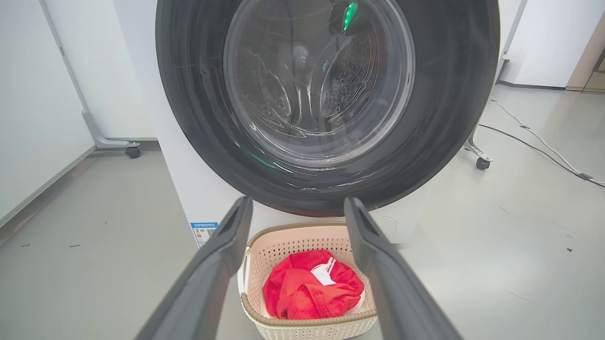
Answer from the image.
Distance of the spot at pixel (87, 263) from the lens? About 58.6 centimetres.
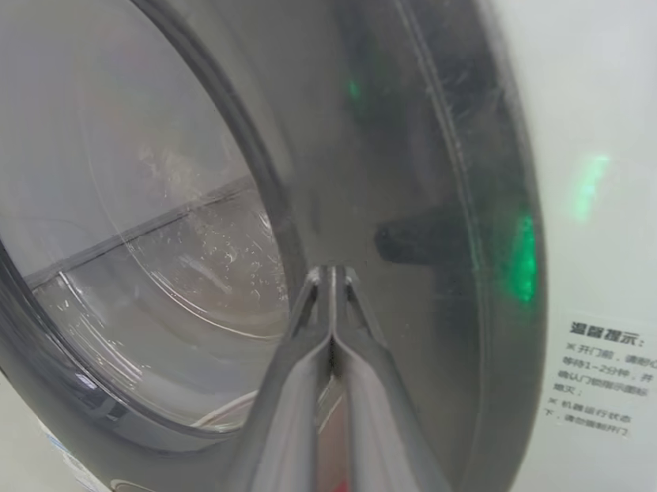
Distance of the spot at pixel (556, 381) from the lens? About 12.0 centimetres.
